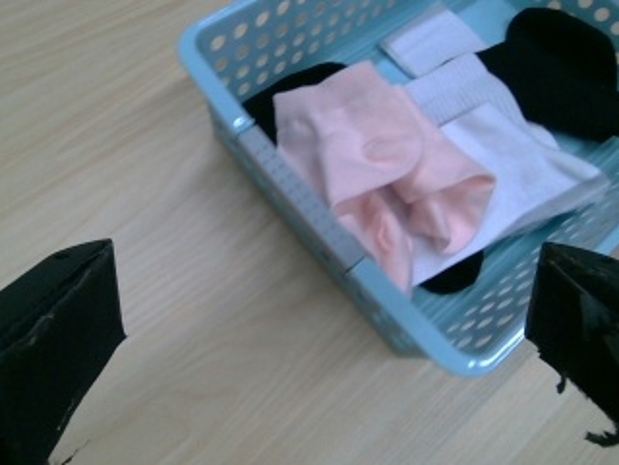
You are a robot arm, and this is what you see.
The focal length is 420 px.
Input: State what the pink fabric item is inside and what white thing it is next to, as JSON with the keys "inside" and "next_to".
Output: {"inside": "blue basket", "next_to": "white sock"}
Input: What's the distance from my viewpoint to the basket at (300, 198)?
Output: It's roughly 0.185 m from the lens.
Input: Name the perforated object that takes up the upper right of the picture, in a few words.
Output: a blue plastic basket
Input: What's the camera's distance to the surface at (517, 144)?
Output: It's about 0.271 m away.
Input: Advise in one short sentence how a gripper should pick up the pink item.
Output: Pinch a raised fold of the soft fabric and lift it straight up, taking care not to snag the items beside it.
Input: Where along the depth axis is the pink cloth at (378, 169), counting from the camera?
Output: Approximately 0.233 m.
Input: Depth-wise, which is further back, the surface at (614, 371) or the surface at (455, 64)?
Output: the surface at (455, 64)
